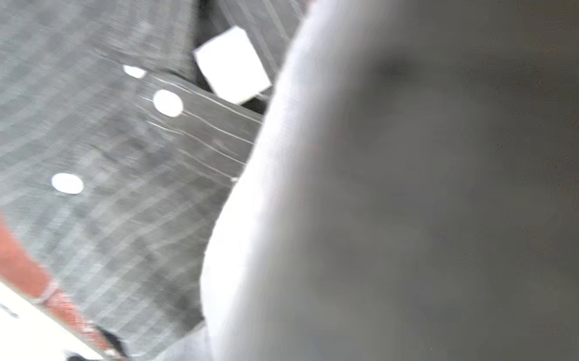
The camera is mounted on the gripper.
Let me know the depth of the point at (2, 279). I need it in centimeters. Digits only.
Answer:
20.8
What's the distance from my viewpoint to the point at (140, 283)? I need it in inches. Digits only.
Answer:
6.8
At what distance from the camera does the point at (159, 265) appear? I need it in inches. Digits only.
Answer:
6.7
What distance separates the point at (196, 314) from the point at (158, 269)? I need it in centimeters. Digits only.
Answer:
3.8
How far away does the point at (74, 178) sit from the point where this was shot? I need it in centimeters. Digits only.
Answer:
14.9
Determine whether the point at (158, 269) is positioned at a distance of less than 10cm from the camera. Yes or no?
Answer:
no
